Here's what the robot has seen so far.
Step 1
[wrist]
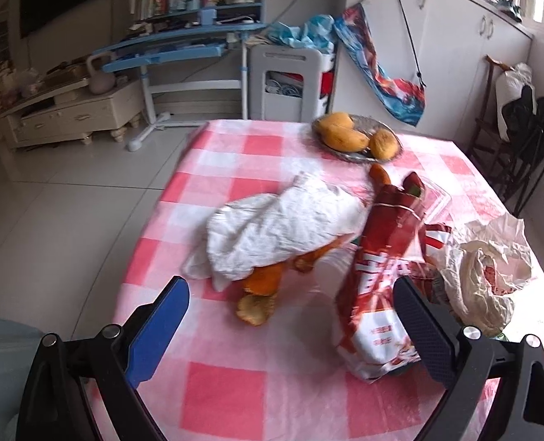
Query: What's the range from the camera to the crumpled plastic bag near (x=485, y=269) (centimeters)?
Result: 13.6 cm
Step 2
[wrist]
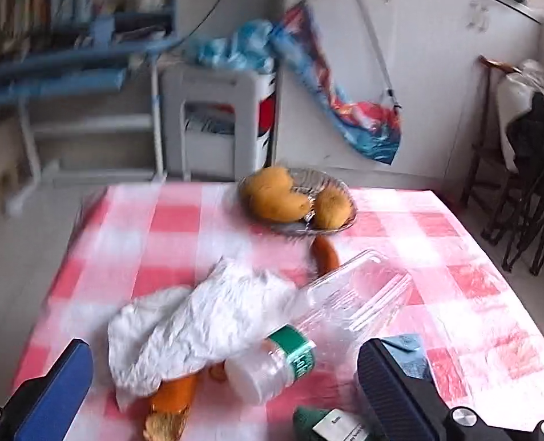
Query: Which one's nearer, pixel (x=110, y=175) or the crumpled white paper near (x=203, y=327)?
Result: the crumpled white paper near (x=203, y=327)
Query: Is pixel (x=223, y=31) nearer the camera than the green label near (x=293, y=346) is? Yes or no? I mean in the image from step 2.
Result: no
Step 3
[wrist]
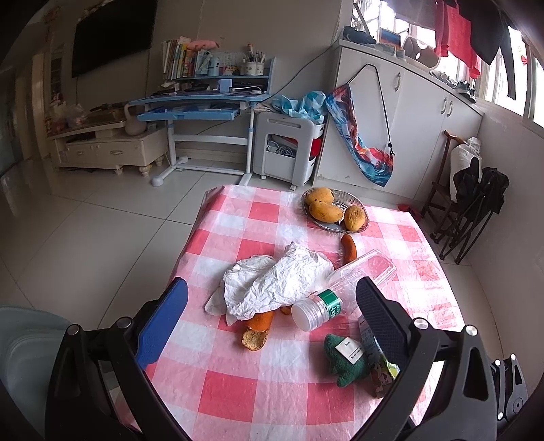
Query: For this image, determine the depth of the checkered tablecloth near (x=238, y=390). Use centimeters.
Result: 16.8 cm
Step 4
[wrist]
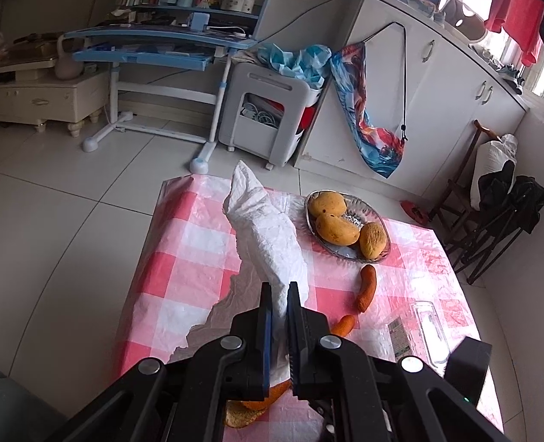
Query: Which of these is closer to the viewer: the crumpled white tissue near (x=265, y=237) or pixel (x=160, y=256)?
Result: the crumpled white tissue near (x=265, y=237)
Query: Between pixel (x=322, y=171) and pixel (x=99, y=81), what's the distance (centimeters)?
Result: 130.8 cm
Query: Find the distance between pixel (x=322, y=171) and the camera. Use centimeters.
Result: 137.9 cm
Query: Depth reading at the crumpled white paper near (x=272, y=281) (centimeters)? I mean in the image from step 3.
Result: 25.3 cm
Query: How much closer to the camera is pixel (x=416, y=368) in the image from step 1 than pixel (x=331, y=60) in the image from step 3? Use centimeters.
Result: 88.8 cm
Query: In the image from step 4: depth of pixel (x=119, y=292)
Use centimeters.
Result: 64.3 cm
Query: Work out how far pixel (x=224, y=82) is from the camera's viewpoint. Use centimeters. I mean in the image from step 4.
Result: 107.4 cm
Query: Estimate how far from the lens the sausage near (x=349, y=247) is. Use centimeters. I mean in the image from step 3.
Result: 35.1 cm
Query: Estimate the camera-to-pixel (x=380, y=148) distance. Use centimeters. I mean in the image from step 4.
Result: 118.6 cm
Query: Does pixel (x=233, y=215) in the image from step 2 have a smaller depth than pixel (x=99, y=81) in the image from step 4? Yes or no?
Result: yes
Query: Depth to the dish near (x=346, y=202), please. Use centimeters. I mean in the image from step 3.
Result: 45.6 cm
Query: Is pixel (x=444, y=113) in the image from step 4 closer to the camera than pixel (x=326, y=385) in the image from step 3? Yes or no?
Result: no
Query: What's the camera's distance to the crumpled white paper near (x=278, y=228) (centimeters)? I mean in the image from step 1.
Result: 21.2 cm
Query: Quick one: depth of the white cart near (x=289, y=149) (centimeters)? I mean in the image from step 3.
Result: 121.6 cm
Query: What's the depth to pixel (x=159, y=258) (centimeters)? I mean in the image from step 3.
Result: 80.8 cm
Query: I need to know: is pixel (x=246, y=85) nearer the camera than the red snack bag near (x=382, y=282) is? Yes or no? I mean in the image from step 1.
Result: no
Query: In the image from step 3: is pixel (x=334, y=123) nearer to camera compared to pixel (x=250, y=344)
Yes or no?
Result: no
